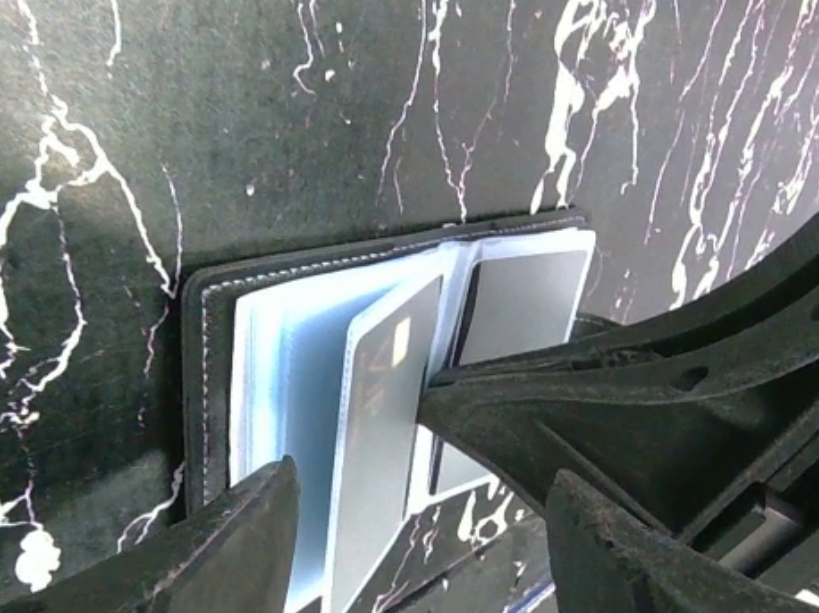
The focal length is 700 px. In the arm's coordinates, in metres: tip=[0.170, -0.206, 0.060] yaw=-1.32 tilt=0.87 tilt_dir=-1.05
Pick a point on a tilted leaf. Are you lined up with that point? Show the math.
Tilted leaf: at (378, 435)
Where the gripper would land if it went straight down: (312, 406)
Error right in the picture ~ 0.016 m
Error up in the picture ~ -0.018 m
Picture right, in the arm's axes = (cos(yaw), sin(yaw)) = (cos(-1.32), sin(-1.32)) = (0.248, -0.969)
Picture up, in the arm's axes = (-sin(yaw), cos(yaw)) = (0.969, 0.248)
Move = error right * picture right + error up * picture up = 0.016 * (0.248, -0.969) + (-0.018) * (0.969, 0.248) = (-0.013, -0.020) m
Target = tip + move = (0.170, -0.206) + (-0.013, -0.020) = (0.157, -0.226) m
Length of the move = sqrt((-0.013)**2 + (-0.020)**2) = 0.024 m
Lined up (within 0.02 m)? 0.024 >= 0.02, so no
